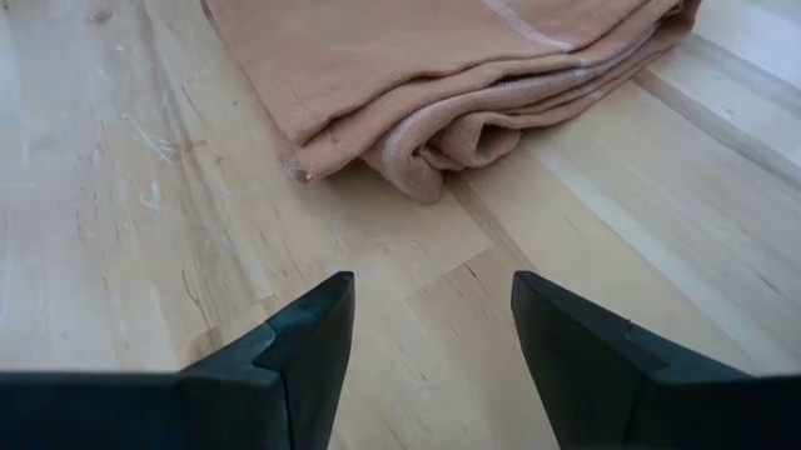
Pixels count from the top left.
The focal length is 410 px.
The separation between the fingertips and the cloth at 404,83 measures 11.4 cm.
